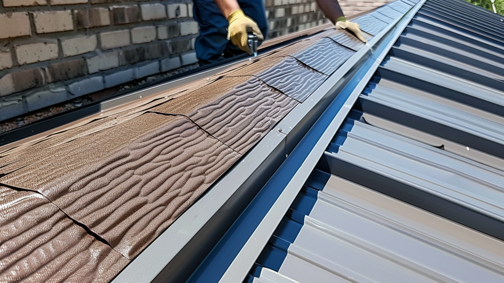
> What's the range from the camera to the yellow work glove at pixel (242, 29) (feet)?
Approximately 5.0 feet.
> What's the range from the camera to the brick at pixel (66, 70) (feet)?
Approximately 5.9 feet.
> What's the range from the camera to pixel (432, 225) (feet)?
Approximately 2.7 feet.
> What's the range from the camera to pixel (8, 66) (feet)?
Approximately 5.1 feet.
